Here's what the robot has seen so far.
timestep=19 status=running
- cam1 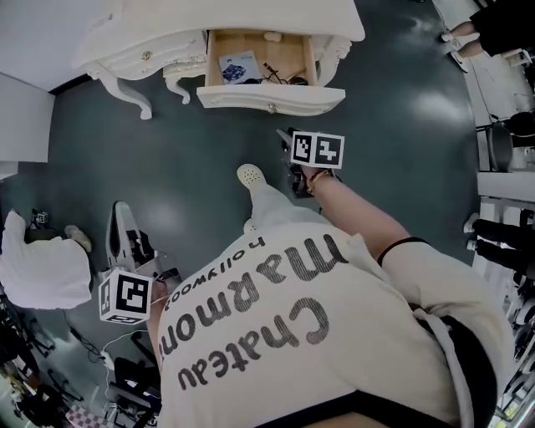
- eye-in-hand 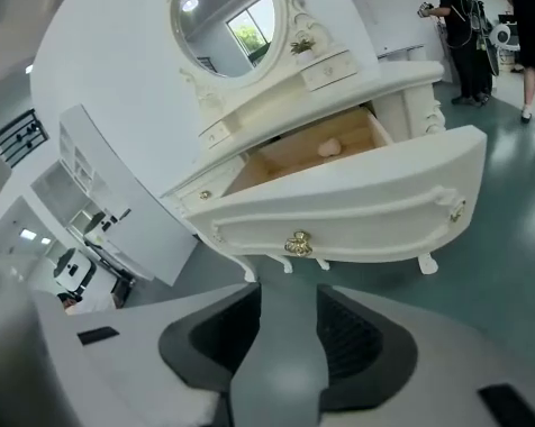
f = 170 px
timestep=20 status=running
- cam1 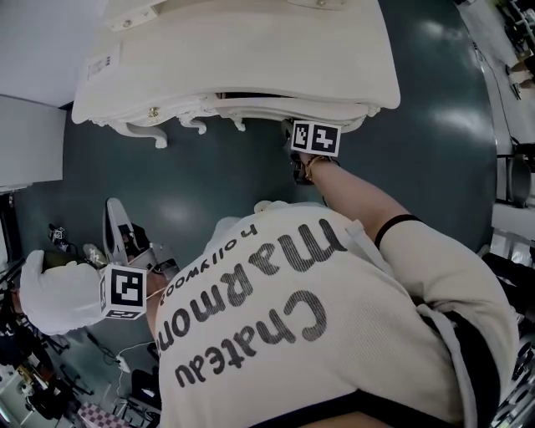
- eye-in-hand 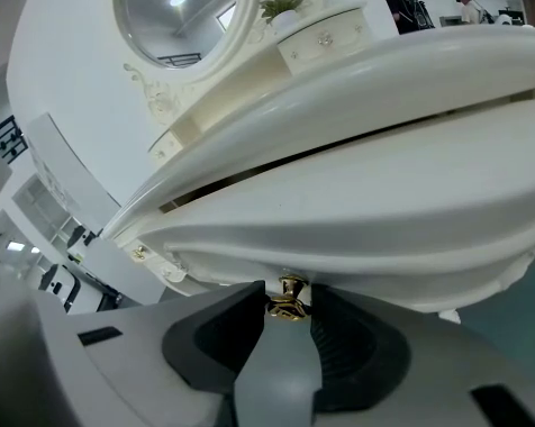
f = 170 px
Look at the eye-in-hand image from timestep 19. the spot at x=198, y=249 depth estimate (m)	1.762
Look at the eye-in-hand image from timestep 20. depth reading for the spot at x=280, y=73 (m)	0.304
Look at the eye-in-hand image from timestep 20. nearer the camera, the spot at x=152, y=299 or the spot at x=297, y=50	spot at x=297, y=50
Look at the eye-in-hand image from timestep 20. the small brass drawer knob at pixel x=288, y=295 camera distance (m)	0.098
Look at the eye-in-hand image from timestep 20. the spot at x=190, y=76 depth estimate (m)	0.409
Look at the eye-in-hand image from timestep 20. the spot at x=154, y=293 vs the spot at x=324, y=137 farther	spot at x=154, y=293
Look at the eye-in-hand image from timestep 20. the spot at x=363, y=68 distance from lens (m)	0.039
